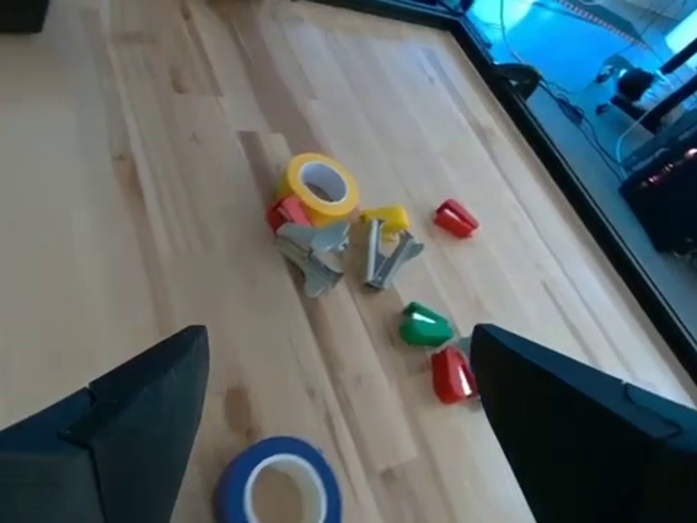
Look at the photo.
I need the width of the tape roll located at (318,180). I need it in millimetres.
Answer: about 61 mm
